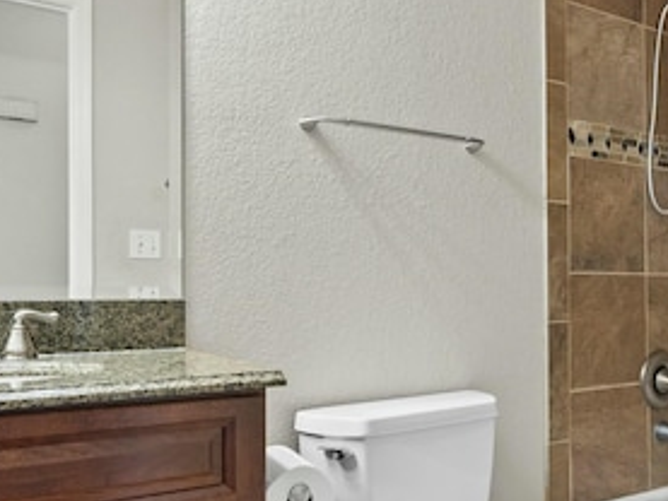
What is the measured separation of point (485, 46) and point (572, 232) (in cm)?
57

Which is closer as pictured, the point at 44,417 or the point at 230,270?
the point at 44,417

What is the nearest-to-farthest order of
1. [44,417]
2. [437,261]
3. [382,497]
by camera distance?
[44,417] < [382,497] < [437,261]

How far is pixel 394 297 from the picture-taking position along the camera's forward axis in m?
1.79

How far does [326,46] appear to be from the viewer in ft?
5.73

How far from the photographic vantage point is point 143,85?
163 cm

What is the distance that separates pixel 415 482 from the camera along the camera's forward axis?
1.55 m

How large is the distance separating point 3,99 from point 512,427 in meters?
1.40

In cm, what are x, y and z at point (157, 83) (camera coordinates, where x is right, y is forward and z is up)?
(-35, 163, 35)

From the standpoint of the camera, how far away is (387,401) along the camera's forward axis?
1.72m

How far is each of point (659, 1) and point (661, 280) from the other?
2.91ft

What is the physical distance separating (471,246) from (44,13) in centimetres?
107

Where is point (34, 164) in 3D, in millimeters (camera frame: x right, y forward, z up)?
(-568, 1567, 163)

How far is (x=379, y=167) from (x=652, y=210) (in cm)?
96

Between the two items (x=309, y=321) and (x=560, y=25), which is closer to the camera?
(x=309, y=321)

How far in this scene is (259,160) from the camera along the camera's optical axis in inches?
65.6

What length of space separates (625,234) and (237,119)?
1.20 meters

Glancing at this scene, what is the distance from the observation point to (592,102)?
2082mm

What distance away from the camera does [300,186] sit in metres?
1.70

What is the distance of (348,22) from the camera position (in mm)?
1774

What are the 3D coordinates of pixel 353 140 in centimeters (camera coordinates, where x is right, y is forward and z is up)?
(6, 176, 26)

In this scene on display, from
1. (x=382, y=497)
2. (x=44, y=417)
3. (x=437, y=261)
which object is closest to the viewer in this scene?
(x=44, y=417)

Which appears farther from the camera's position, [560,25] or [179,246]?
[560,25]
